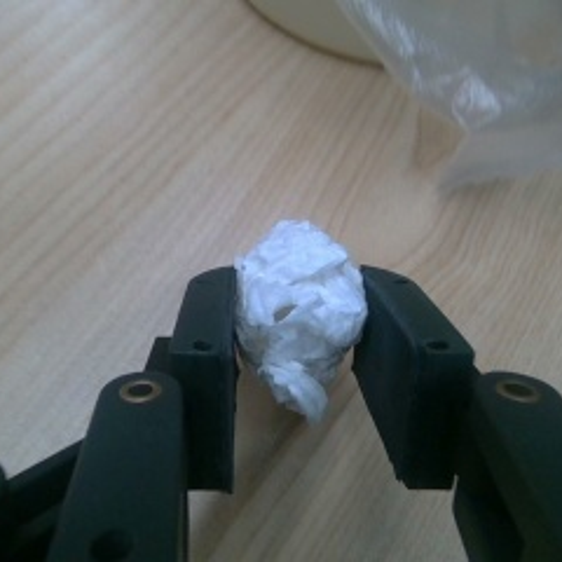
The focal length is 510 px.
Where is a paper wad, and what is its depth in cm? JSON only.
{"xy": [298, 312], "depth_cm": 8.9}
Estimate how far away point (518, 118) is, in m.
0.107
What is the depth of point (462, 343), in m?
0.075
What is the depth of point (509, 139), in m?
0.111
